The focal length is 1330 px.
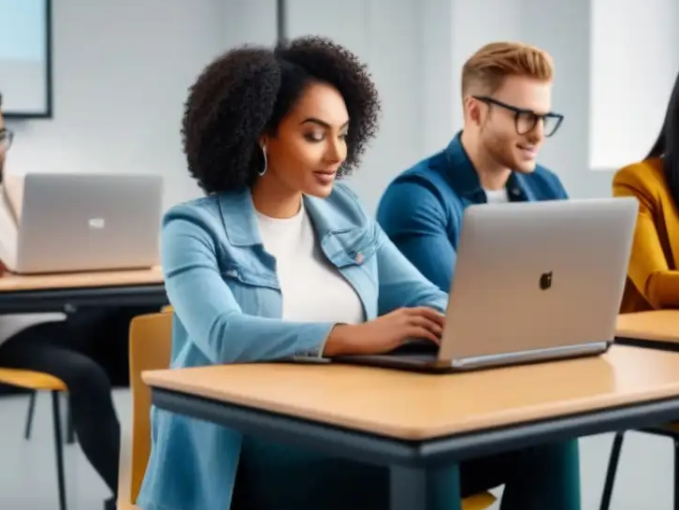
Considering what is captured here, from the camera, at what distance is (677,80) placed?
9.86 ft

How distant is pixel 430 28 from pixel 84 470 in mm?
2372

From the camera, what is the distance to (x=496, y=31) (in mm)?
5241

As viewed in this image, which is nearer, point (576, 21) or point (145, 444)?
point (145, 444)

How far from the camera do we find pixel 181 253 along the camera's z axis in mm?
1943

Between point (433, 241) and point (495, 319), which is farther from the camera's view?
point (433, 241)

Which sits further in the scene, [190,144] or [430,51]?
[430,51]

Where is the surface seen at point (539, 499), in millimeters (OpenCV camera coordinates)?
(274, 335, 1820)

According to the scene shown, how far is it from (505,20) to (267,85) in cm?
325

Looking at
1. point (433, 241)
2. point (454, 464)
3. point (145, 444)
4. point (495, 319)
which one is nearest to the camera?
point (454, 464)

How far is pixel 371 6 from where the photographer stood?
18.2 ft

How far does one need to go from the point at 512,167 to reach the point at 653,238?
0.33 m

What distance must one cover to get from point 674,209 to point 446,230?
528 millimetres

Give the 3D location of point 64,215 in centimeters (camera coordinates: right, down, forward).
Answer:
(-67, -10, 326)

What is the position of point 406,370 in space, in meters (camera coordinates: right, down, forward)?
(0.09, 0.15, 1.76)

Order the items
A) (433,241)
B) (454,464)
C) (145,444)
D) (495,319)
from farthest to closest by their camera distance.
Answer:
(433,241) → (145,444) → (495,319) → (454,464)

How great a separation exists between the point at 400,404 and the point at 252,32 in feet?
14.5

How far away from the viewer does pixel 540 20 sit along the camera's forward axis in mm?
5097

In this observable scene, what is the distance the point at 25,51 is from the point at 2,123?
1.92 m

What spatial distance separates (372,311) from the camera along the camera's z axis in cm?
215

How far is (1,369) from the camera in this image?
3.32 meters

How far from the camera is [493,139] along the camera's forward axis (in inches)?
111

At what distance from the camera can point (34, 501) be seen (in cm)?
368
